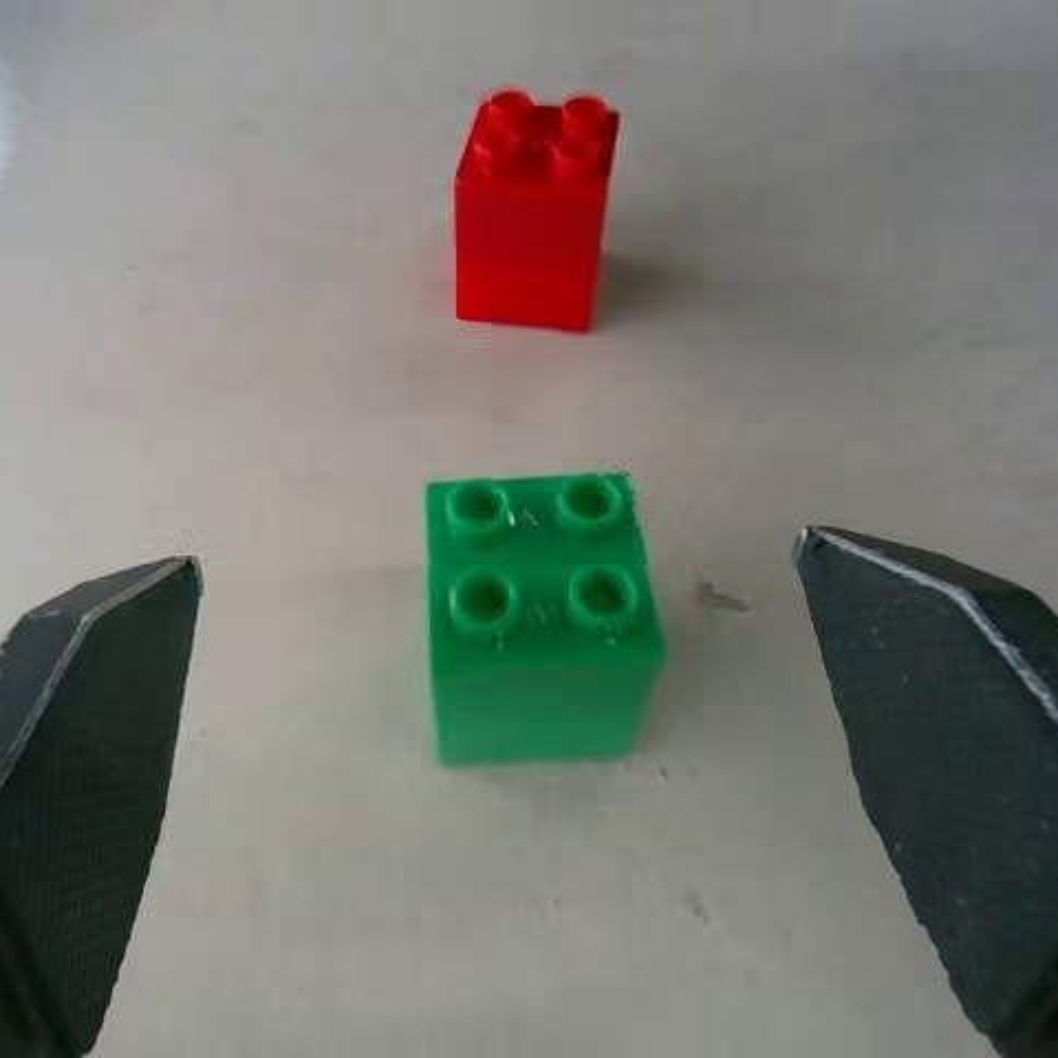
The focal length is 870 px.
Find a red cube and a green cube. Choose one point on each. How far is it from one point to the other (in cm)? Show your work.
Red cube: pixel (536, 214), depth ≈ 17.1 cm
Green cube: pixel (543, 616), depth ≈ 11.5 cm
Difference in the image plane ≈ 7.4 cm
Depth difference = 17.1 - 11.5 = 5.6 cm
Straight-line distance = sqrt(difference in the image plane^2 + depth difference^2) = sqrt(7.4^2 + 5.6^2) = 9.3 cm
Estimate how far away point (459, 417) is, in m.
0.176
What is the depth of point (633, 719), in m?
0.124
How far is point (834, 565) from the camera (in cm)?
9.8
